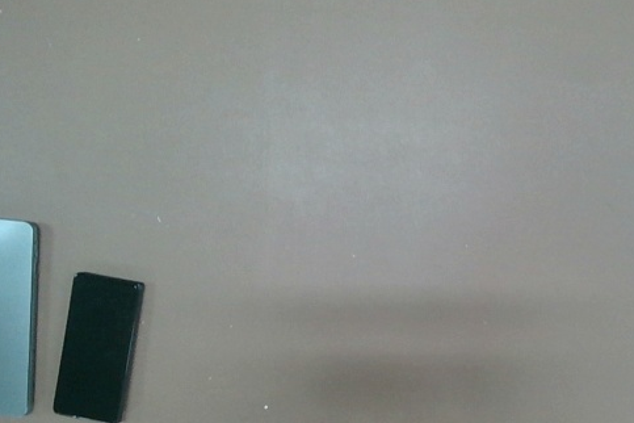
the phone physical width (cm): 8
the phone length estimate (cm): 16
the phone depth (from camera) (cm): 54
